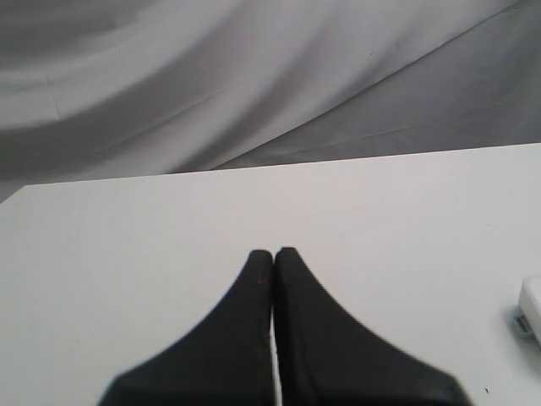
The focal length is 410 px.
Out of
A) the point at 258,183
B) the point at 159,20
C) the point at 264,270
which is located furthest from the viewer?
the point at 159,20

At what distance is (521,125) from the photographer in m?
1.143

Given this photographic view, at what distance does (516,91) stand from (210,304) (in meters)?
1.050

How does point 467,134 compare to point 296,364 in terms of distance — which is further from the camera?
point 467,134

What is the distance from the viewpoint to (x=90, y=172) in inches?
44.35

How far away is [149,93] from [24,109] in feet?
0.997

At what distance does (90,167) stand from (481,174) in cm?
94.1

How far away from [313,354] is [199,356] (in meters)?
0.018

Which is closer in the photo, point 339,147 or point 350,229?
point 350,229

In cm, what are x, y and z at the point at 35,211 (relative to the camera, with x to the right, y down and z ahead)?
(-36.0, 4.1, 64.7)

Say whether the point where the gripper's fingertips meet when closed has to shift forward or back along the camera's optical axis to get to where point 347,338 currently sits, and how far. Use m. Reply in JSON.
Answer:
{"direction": "back", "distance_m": 0.049}

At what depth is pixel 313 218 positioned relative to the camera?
0.526 metres

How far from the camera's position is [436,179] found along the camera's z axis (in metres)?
0.574

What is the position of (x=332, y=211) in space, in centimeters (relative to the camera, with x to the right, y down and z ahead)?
(8.2, 3.5, 53.4)

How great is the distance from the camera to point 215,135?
1.088m

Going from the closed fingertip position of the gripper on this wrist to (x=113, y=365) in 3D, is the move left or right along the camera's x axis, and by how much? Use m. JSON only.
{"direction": "left", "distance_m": 0.134}

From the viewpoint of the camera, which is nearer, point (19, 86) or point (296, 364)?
point (296, 364)

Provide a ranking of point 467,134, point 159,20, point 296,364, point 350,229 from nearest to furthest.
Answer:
point 296,364 → point 350,229 → point 159,20 → point 467,134

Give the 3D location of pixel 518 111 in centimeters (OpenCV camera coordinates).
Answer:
(66.8, -19.5, 112.4)

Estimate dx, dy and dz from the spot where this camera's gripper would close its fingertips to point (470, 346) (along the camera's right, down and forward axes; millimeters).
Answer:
(155, 94, 208)

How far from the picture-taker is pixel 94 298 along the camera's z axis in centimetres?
44.2

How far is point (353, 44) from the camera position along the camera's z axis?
1008 millimetres

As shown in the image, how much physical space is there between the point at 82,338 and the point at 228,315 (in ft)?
1.218

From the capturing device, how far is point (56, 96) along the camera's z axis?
1.023 metres

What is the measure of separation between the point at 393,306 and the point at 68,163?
984 millimetres

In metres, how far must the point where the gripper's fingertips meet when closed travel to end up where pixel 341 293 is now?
0.297

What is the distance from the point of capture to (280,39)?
98.5 centimetres
